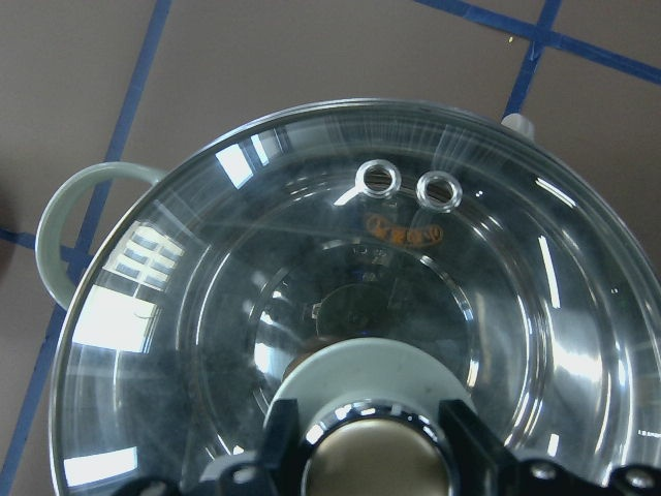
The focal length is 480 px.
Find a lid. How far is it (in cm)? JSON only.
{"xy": [411, 222], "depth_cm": 23.4}
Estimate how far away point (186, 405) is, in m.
0.228
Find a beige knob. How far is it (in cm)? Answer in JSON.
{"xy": [379, 457], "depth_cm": 12.1}
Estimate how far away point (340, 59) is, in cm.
31.4
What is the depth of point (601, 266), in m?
0.197
